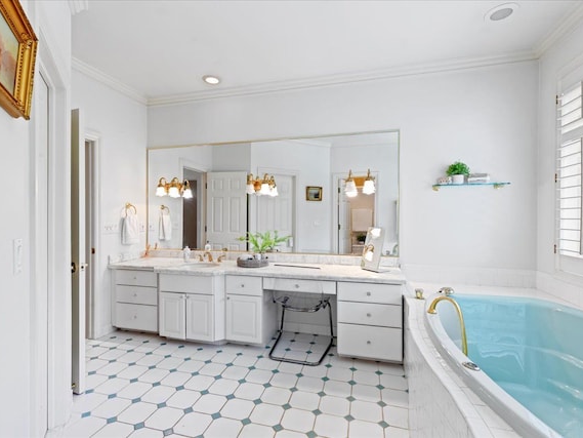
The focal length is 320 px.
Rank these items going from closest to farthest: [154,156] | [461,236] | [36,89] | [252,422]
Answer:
[36,89] → [252,422] → [461,236] → [154,156]

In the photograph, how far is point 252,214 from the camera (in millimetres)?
3367

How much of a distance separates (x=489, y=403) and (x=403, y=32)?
2392 mm

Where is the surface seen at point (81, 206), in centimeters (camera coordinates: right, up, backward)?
(-140, 8, -206)

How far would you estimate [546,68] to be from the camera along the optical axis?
2.53 m

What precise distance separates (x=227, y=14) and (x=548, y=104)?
2.51 m

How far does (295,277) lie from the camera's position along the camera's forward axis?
275cm

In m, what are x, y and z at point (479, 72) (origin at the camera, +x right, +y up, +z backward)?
(1.62, 1.27, -2.77)

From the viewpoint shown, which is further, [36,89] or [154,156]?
[154,156]

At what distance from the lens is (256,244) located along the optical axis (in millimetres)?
3219

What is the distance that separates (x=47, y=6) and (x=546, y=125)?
333cm

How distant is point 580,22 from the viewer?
2103mm

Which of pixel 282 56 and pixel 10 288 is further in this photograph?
pixel 282 56

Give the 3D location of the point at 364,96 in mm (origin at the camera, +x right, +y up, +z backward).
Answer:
(699, 1176, -3059)

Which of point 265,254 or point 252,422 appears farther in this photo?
point 265,254

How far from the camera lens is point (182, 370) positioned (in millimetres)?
2456

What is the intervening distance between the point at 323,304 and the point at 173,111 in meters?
2.69

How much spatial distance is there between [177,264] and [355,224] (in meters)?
1.85

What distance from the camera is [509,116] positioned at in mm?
2717

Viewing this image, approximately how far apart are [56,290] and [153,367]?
1.13 m

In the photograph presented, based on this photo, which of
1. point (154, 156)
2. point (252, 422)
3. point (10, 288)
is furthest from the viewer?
point (154, 156)

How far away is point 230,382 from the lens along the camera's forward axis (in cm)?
230

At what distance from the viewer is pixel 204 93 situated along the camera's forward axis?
11.2ft
